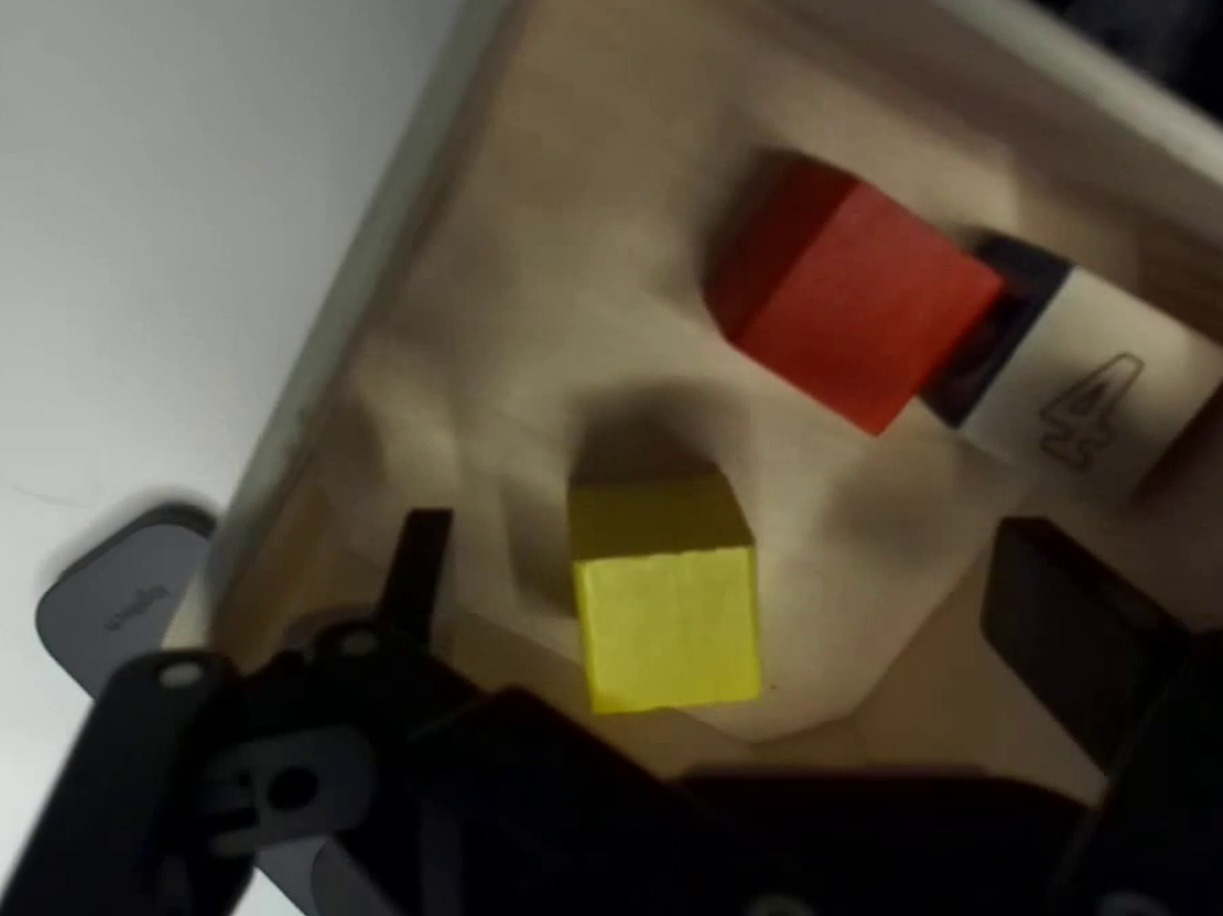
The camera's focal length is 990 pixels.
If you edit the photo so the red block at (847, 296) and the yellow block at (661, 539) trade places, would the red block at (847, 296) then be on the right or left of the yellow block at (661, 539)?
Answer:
left
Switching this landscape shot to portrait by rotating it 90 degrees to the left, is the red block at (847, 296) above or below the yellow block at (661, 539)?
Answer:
above
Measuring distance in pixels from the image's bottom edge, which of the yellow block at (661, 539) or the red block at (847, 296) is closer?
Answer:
the yellow block
